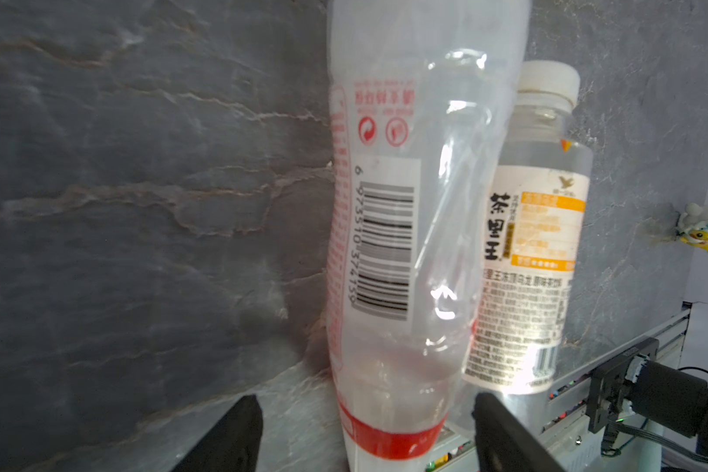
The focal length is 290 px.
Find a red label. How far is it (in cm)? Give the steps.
Pixel: (395, 446)
Opposite edges: (343, 426), (435, 440)
Apparent size = √((435 - 343)² + (440 - 426)²) = 93 px
Real size ≈ 3.5 cm
Distance from the camera = focal length · real size / apparent size = 290 · 3.5 / 93 = 10.9 cm
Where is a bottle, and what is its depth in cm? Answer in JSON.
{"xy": [427, 49], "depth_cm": 6.7}
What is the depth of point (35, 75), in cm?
7.5
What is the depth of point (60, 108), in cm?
7.8
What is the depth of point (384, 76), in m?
0.070
